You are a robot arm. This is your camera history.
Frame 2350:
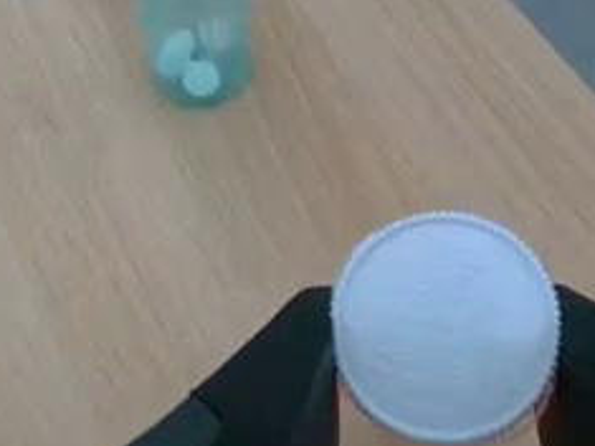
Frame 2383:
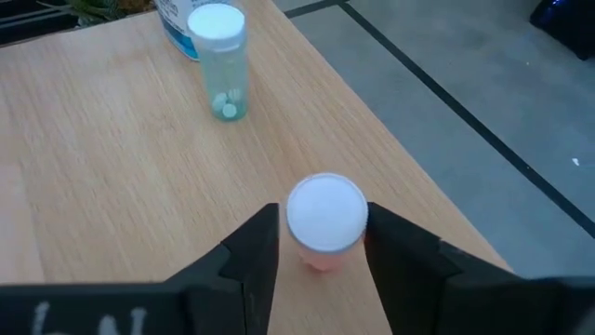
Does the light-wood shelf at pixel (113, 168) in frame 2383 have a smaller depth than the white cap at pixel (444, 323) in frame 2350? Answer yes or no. no
